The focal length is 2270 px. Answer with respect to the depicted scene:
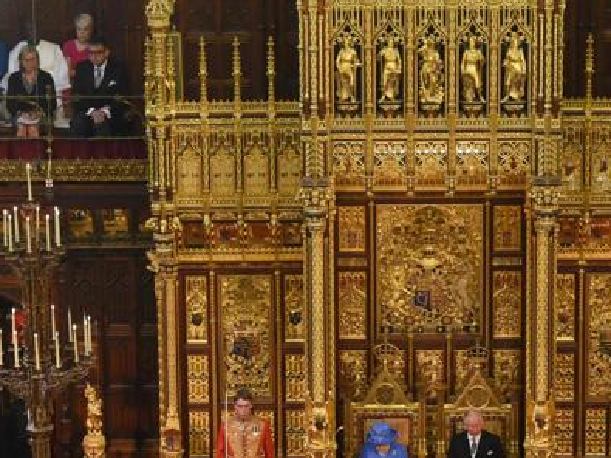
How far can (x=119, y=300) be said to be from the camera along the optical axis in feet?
70.0

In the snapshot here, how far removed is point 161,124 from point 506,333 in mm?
3539

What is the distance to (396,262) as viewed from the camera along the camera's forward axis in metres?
19.9

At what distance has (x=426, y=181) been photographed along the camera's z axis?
19.5 m

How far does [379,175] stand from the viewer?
64.0 feet

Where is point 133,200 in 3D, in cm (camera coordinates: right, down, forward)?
(-156, -26, 2077)

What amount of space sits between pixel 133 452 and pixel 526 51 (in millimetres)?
5598

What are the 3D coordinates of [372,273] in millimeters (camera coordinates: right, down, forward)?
(582, 386, 19858)

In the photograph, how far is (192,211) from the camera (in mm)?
19866

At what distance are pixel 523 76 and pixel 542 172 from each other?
837 millimetres

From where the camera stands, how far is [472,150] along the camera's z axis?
1942cm

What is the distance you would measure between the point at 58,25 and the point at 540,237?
586cm

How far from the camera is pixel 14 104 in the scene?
21.3 metres

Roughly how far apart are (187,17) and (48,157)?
96.7 inches

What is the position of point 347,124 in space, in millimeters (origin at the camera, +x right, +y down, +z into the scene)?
(357, -889, 19353)

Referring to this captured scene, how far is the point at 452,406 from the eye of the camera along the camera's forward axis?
20.0m

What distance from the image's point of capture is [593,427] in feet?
66.6

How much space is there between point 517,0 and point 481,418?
3694 millimetres
